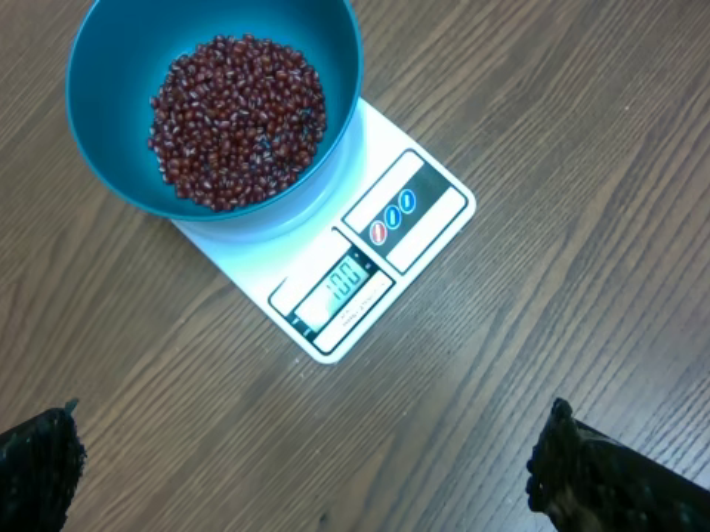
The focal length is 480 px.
[request] I'd like the distance from the camera to point 133,83. (in meters)
[reply] 0.303 m
[request] Let me know the depth of point 320,114. (in meters)
[reply] 0.310 m
[request] Tell me whether point 179,217 is closer to the camera than point 86,314. (yes/no)
[reply] yes
[request] How far are point 448,481 and point 133,83 from each other in meters?
[reply] 0.331 m
[request] How far away from the viewer does point 262,223 sit in meters?
[reply] 0.308 m
